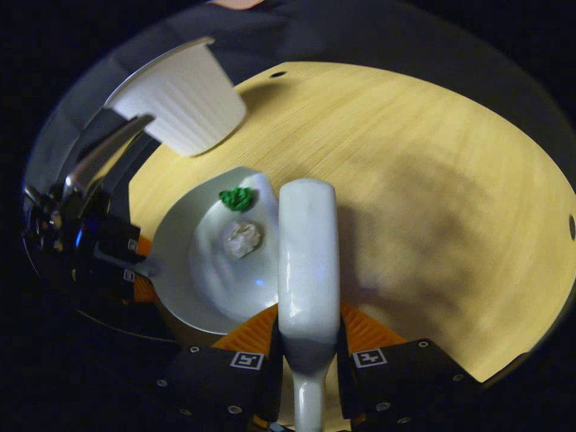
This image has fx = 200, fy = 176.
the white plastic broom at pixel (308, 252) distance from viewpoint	10.6 cm
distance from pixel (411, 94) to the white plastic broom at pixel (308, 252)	37.7 cm
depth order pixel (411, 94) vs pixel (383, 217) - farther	pixel (411, 94)
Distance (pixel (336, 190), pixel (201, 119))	26.0 cm
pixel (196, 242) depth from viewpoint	24.6 cm
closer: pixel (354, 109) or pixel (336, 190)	pixel (336, 190)
